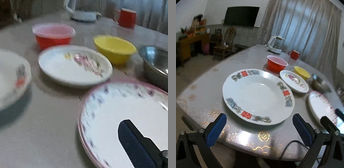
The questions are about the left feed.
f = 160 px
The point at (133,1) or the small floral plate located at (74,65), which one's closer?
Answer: the small floral plate located at (74,65)
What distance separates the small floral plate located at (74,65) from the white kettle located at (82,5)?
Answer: 18.7 in
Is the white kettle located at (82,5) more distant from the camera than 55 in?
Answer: no
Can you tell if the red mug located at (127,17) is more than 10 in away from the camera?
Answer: yes
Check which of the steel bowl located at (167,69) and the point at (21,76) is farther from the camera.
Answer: the steel bowl located at (167,69)
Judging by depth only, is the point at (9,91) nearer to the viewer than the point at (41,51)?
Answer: yes
